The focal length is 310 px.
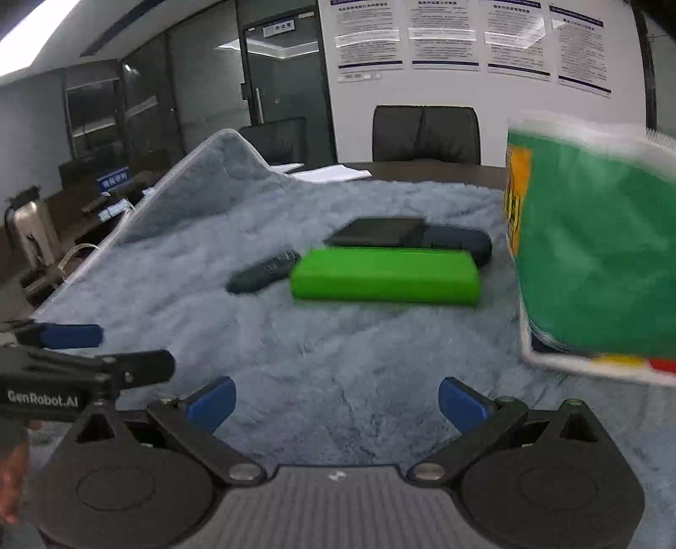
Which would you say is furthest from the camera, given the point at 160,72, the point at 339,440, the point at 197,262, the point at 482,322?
the point at 160,72

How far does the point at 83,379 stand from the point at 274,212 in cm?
42.3

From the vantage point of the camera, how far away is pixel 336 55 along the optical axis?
88.31 inches

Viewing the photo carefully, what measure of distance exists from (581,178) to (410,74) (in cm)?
289.8

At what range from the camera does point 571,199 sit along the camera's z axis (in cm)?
13.0

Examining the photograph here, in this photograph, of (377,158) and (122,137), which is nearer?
(377,158)

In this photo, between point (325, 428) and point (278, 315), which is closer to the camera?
point (325, 428)

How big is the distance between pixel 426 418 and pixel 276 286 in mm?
188

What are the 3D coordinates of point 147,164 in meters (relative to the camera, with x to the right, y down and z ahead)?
(-1.465, -1.095, 1.918)

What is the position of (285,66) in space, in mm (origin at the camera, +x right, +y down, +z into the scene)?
(-526, -2410, 2446)

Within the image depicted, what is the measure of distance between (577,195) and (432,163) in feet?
2.76

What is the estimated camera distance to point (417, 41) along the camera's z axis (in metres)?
1.95

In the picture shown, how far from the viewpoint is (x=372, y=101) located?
2.43 metres

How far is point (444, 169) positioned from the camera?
766 mm

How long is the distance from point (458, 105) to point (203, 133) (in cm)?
283.9

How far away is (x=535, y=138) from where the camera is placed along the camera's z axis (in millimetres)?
160

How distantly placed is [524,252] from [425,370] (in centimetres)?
10.7

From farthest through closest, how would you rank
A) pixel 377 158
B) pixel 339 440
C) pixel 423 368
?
1. pixel 377 158
2. pixel 423 368
3. pixel 339 440

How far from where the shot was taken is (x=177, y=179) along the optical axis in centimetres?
46.5

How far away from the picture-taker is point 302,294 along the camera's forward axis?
0.26m

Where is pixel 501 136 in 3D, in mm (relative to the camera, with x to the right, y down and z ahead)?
(1455, -1508, 2215)

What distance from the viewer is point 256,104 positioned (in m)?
2.75
